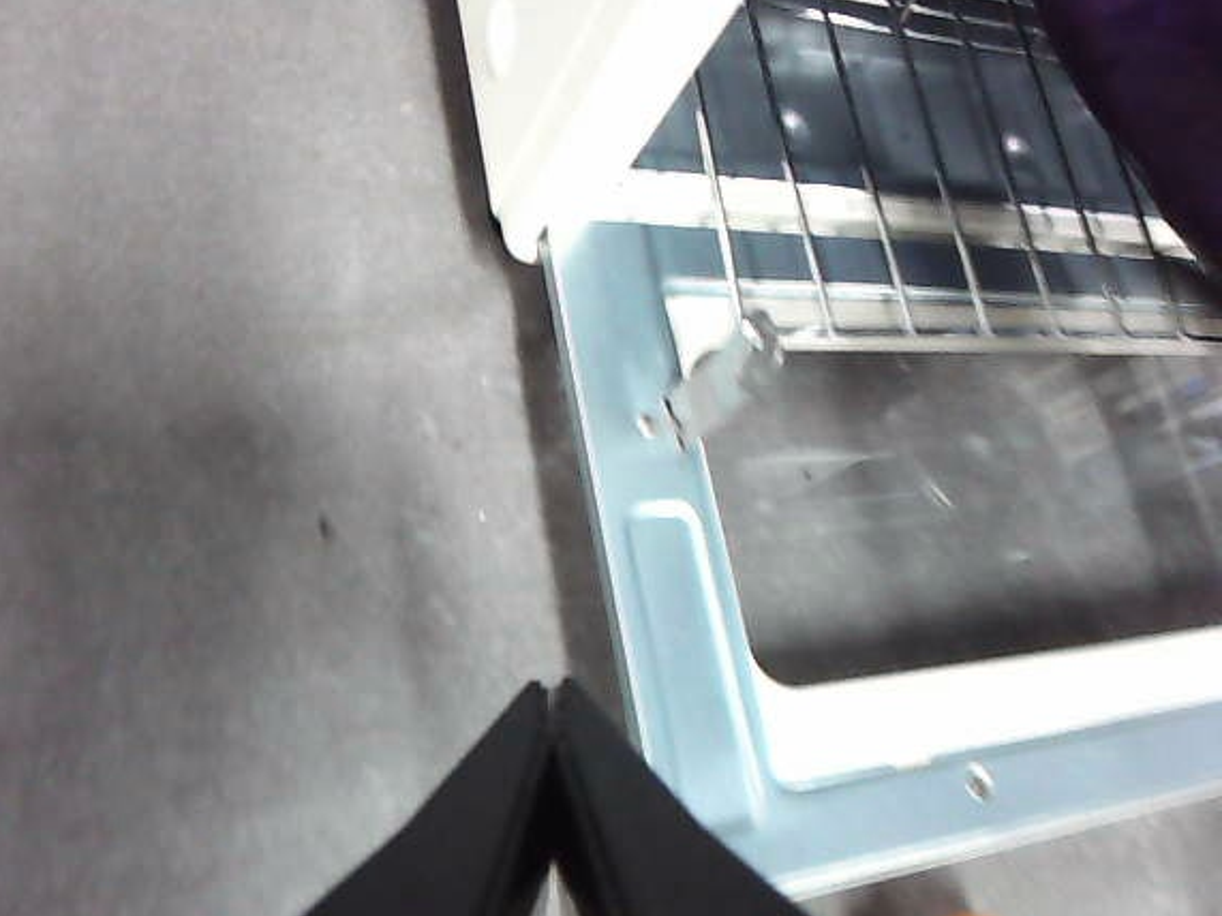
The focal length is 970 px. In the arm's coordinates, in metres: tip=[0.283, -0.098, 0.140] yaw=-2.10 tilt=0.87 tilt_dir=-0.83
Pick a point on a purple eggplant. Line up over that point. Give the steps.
Purple eggplant: at (1133, 22)
Spot straight below the gripper: (388, 821)
Error right in the picture ≈ 0.162 m
Error up in the picture ≈ 0.191 m
Picture right, in the arm's axes = (cos(yaw), sin(yaw)) = (cos(-2.10), sin(-2.10)) = (-0.505, -0.863)
Picture up, in the arm's axes = (-sin(yaw), cos(yaw)) = (0.863, -0.505)
Move = error right × picture right + error up × picture up = 0.162 × (-0.505, -0.863) + 0.191 × (0.863, -0.505) = (0.083, -0.236) m
Goal = tip + move = (0.283, -0.098) + (0.083, -0.236) = (0.366, -0.334) m
Length of the move = √(0.083² + (-0.236)²) = 0.250 m
Lined up already (within 0.02 m)? 0.250 ≥ 0.02, so no
